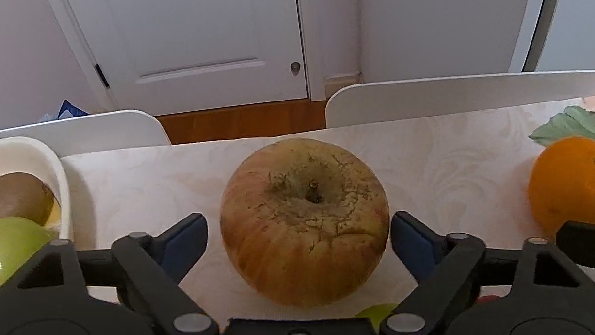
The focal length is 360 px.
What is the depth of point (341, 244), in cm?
11.6
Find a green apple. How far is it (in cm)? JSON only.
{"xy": [9, 241], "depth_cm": 13.2}
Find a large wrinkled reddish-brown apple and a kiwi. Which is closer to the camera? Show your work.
Large wrinkled reddish-brown apple: at (303, 206), depth ~ 12.3 cm
Kiwi: at (23, 195), depth ~ 17.5 cm
Comparison: 12.3 < 17.5
Closer to the camera: large wrinkled reddish-brown apple
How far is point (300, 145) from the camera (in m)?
0.143
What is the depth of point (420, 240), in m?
0.115
